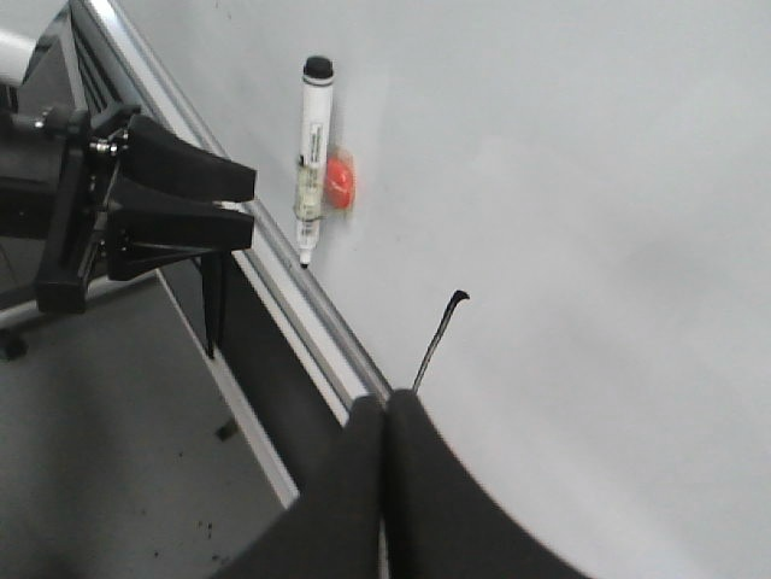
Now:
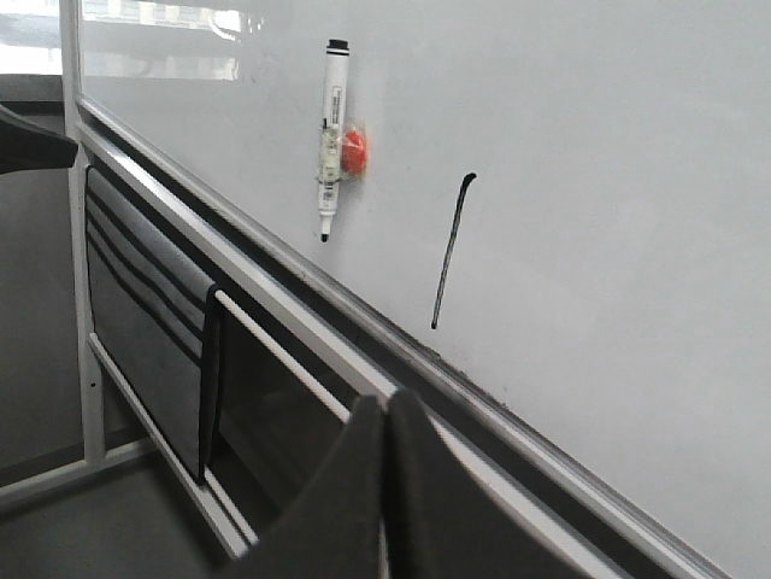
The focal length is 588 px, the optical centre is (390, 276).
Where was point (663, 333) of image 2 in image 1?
[633, 563]
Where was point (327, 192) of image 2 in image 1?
[305, 228]
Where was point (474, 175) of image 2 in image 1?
[466, 295]
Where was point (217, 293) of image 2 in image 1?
hidden
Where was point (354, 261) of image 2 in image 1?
[339, 284]
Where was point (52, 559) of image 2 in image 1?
[92, 357]
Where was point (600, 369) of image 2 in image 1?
[565, 542]
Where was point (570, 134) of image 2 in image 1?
[580, 333]
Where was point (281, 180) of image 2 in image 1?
[264, 154]
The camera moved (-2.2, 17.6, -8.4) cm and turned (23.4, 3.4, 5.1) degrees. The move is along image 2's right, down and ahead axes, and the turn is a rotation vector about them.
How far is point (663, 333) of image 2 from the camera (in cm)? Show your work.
Match in image 1: (633, 563)
Lens distortion: small
Corrected for the turn = (633, 563) rotated by (-23.4, -3.4, -5.1) degrees = (716, 910)
Parallax in y = 910 − 333 = 577 px
Pixels from centre = 910 − 276 = 634 px
Depth = (focal length × move down − pixels from centre × move ahead) ÷ parallax = (588 × 17.6 − 634 × (-8.4)) ÷ 577 = (10348.8 − (-5325.6)) ÷ 577 = 15674.4 ÷ 577 = 27.2 cm
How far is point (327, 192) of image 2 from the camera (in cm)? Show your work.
Match in image 1: (305, 228)
Lens distortion: small
Corrected for the turn = (305, 228) rotated by (-23.4, -3.4, -5.1) degrees = (270, 486)
Parallax in y = 486 − 192 = 294 px
Pixels from centre = 486 − 276 = 210 px
Depth = (focal length × move down − pixels from centre × move ahead) ÷ parallax = (588 × 17.6 − 210 × (-8.4)) ÷ 294 = (10348.8 − (-1764)) ÷ 294 = 12112.8 ÷ 294 = 41.2 cm
